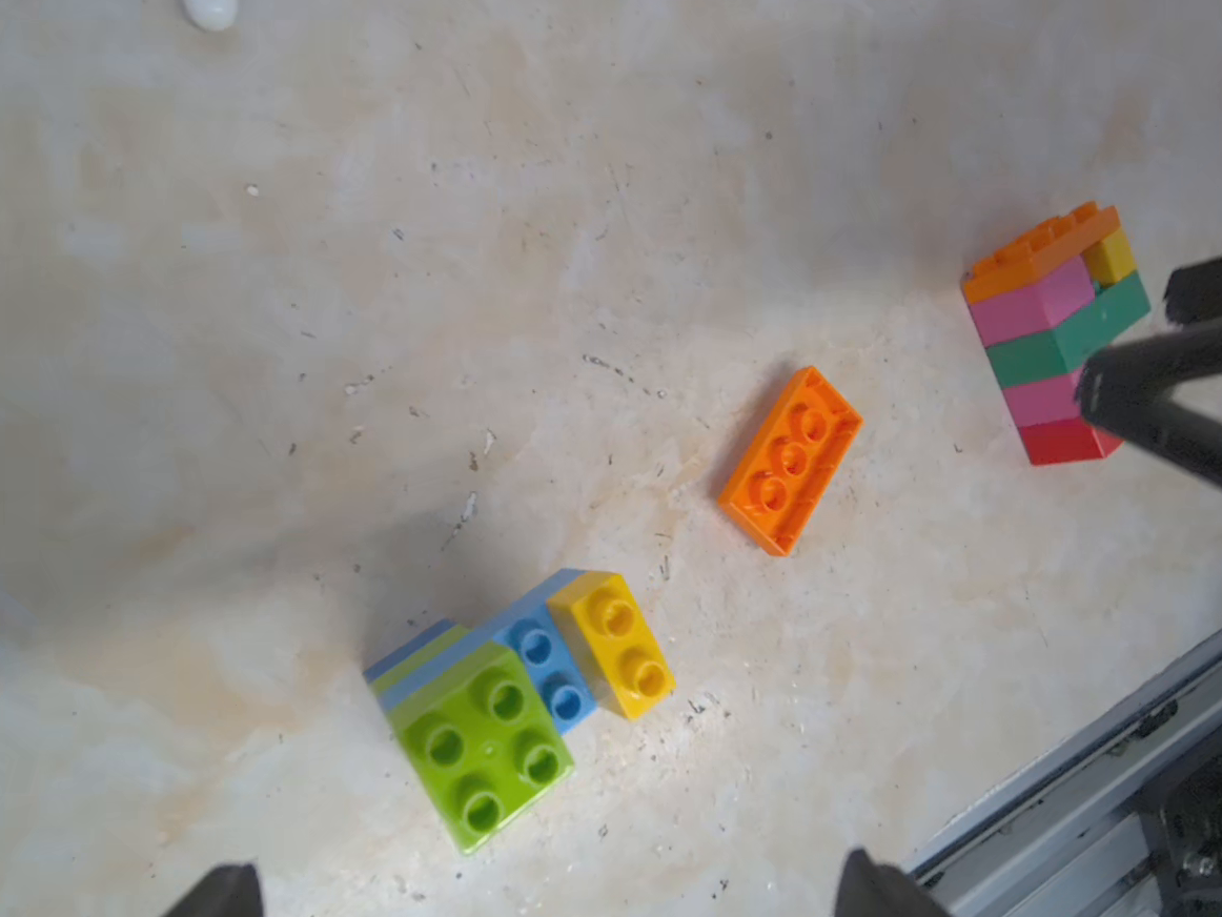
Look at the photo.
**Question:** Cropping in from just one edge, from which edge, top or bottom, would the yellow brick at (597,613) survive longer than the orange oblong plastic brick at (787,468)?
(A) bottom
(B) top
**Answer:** (B) top

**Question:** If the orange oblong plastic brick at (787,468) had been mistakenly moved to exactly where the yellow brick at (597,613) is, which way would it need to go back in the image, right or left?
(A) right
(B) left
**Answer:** (A) right

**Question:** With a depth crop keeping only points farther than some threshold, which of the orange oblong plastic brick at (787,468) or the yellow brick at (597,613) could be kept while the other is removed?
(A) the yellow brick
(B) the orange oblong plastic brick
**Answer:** (B) the orange oblong plastic brick

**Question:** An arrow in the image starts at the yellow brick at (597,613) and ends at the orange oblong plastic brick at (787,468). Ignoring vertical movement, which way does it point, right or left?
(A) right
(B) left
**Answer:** (A) right

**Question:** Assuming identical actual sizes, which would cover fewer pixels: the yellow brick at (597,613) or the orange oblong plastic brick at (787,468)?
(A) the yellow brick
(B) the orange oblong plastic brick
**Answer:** (B) the orange oblong plastic brick

